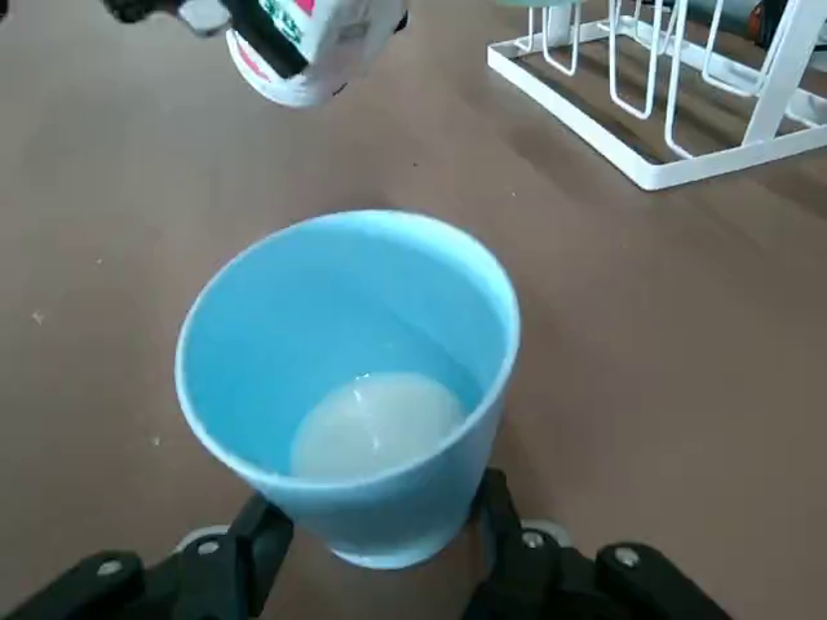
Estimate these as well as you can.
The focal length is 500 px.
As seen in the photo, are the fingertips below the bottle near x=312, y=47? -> Yes.
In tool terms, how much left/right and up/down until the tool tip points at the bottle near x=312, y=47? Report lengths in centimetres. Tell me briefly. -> The move is 2.7 cm left and 14.3 cm up.
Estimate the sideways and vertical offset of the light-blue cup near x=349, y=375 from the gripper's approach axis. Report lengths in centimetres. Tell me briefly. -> You'd move 1.3 cm left and 3.2 cm up.
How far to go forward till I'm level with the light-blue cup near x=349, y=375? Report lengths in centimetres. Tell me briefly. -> About 1.4 cm along the axis.
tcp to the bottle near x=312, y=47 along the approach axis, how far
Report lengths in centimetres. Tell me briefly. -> Approximately 3.2 cm.
